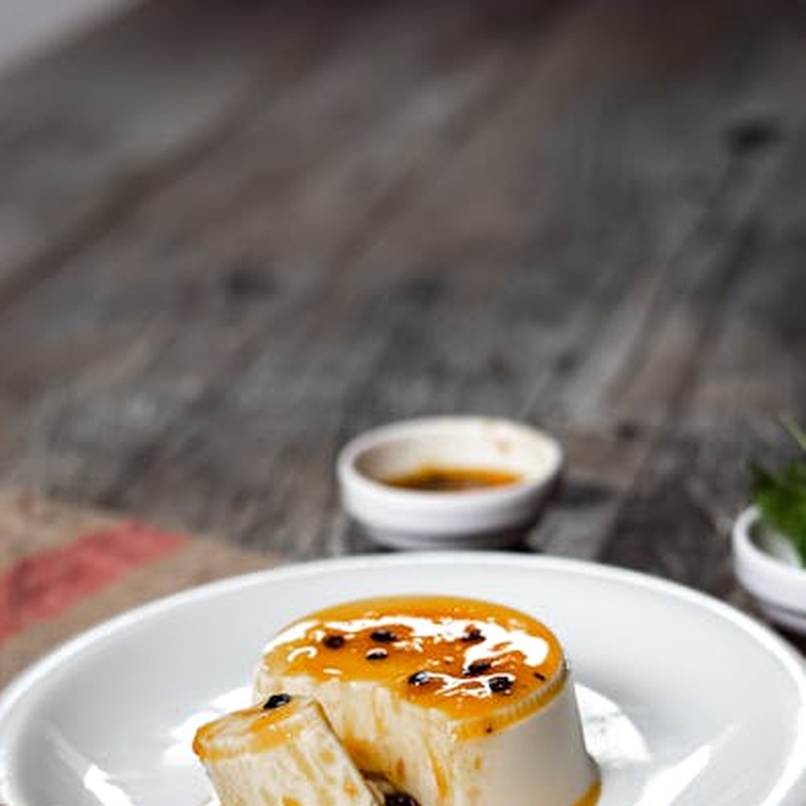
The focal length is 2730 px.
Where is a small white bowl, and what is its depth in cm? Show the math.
Pixel: (449, 506)
Edge pixels: (340, 487), (559, 473)
Size in the image = √((559 − 340)² + (487 − 473)²) = 219 px
Physical size ≈ 6.9 cm
Depth = focal length × physical size ÷ size in the image = 2730 × 6.9 ÷ 219 = 86.0 cm
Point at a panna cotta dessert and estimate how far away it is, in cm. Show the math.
Pixel: (404, 759)
Edge pixels: (211, 780), (584, 743)
Size in the image = √((584 − 211)² + (780 − 743)²) = 375 px
Physical size ≈ 9.3 cm
Depth = focal length × physical size ÷ size in the image = 2730 × 9.3 ÷ 375 = 67.7 cm
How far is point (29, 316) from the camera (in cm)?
114.0
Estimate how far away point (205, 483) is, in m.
0.969
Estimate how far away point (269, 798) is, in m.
0.665
